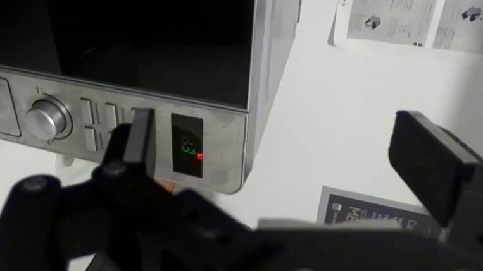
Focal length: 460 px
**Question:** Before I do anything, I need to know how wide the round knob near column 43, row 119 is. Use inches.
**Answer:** 1.2

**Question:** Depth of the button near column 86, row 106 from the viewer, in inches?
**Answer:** 13.4

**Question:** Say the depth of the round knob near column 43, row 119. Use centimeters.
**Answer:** 35.3

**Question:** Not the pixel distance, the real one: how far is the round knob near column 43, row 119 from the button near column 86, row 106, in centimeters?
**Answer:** 3.8

